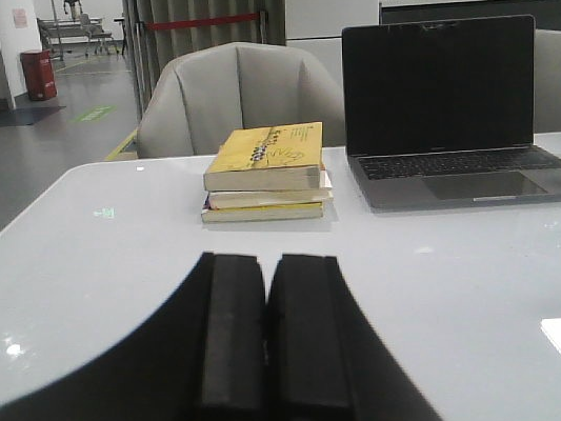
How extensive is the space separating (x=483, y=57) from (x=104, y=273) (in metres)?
0.65

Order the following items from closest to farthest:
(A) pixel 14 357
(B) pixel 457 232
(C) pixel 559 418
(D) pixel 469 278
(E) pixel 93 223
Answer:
(C) pixel 559 418 → (A) pixel 14 357 → (D) pixel 469 278 → (B) pixel 457 232 → (E) pixel 93 223

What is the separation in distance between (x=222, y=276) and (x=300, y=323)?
2.4cm

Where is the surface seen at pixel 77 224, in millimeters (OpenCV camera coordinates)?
(-267, 18, 679)

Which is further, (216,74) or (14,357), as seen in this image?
(216,74)

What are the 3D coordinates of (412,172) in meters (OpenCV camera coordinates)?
(0.191, -0.056, 0.753)

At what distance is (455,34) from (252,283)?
80.1 cm

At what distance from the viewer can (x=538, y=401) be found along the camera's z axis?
14.18 inches

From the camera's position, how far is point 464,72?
81.4 cm

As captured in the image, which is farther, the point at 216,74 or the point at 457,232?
the point at 216,74

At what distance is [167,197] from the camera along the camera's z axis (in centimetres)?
74.6

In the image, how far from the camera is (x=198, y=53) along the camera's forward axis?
1176 mm

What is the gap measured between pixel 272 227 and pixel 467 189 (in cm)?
26.5

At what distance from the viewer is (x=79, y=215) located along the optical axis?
0.70 meters

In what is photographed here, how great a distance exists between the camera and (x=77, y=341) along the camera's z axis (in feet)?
1.47

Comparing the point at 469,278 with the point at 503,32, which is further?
the point at 503,32

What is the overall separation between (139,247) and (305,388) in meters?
0.56

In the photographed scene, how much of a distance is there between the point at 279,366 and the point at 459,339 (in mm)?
378

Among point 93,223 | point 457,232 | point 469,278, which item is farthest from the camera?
point 93,223

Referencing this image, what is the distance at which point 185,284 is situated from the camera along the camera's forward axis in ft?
0.34

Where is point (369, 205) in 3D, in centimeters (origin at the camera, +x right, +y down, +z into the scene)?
(11.4, -0.6, 66.3)

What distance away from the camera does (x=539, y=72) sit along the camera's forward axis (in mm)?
1110

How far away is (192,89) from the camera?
1147mm
